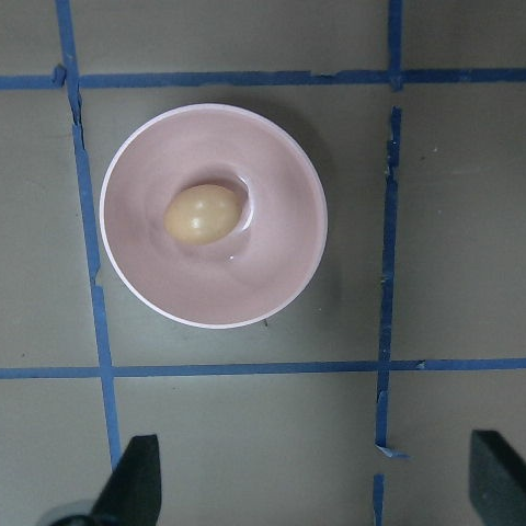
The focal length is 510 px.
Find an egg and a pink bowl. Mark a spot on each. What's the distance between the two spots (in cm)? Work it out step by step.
Egg: at (204, 213), depth ≈ 34.5 cm
Pink bowl: at (232, 282), depth ≈ 37.4 cm
Gap in the image plane ≈ 5.1 cm
Depth gap = 37.4 - 34.5 = 2.9 cm
Total distance = √(gap in the image plane² + depth gap²) = √(5.1² + 2.9²) = 5.9 cm
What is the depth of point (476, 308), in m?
0.410
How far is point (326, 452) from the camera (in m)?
0.445
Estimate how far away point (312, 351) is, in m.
0.417
